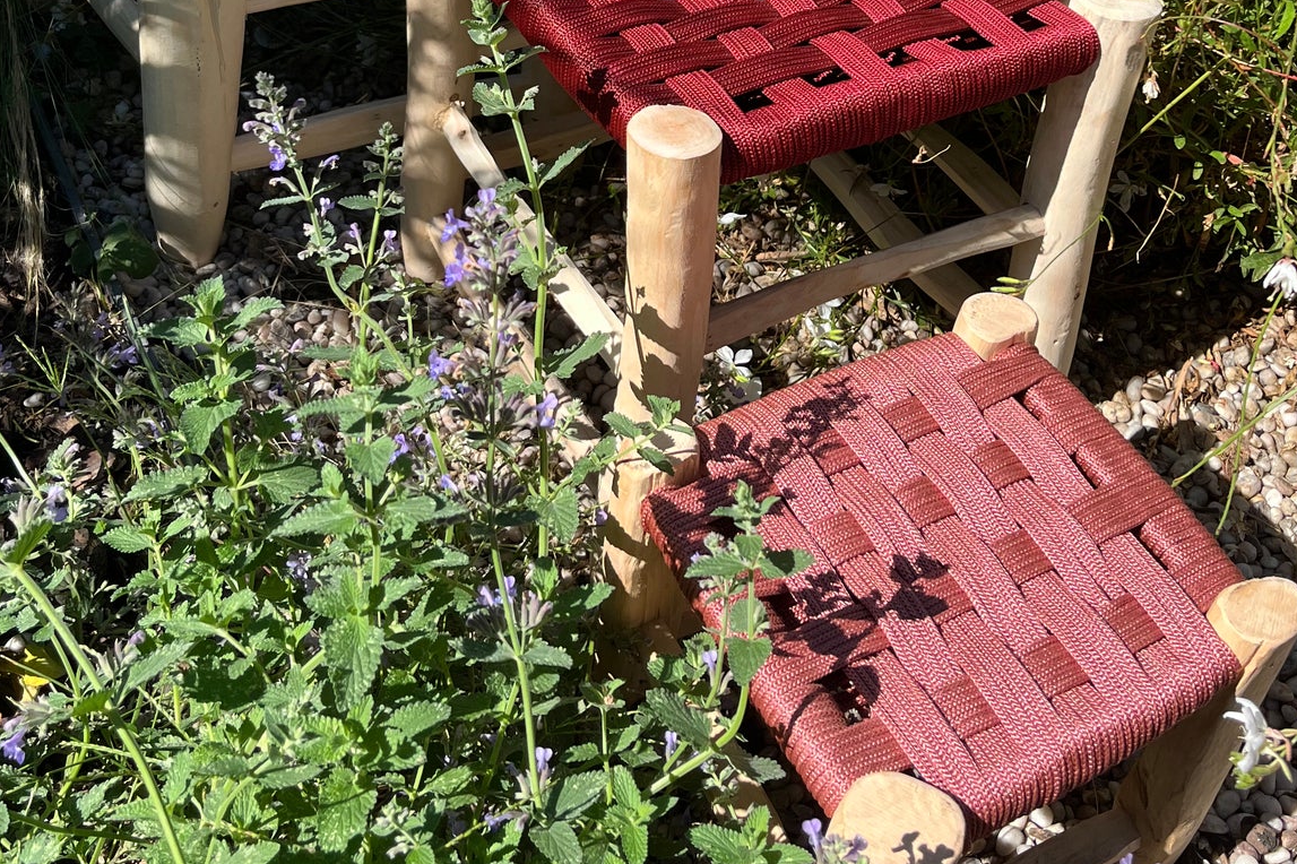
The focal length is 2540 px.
Question: Work out how far the wooden cross rung at 870,270 is from the camera's viewpoint. I need it in metres.
Answer: approximately 1.52 meters

Question: What depth would a depth sensor at the camera report for the point at 346,28 (metres)?
Answer: approximately 1.91 meters

Question: Range to the point at 1064,614 (metres)?
Answer: approximately 1.29 meters

Question: Is it the point at 818,40 or the point at 323,746 that's closer to the camera?
Answer: the point at 323,746

Question: Say how far the point at 346,28 is from the wooden cross rung at 870,270. I need it in metres.
Answer: approximately 0.55 meters

Question: In the actual world, the point at 323,746 is how far from the point at 818,40 (metres)?
Answer: approximately 0.49 meters

